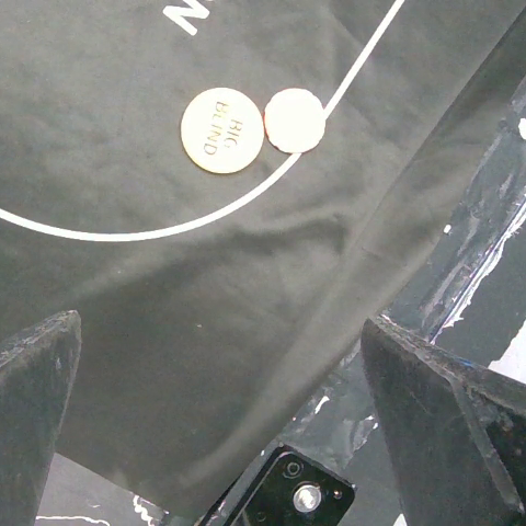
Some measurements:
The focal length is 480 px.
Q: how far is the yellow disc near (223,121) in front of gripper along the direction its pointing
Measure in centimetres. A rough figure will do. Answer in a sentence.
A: For the fingertips to be even with the yellow disc near (223,121), the arm must advance 17 cm.
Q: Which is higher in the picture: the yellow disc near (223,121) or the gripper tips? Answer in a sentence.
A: The yellow disc near (223,121) is higher in the picture.
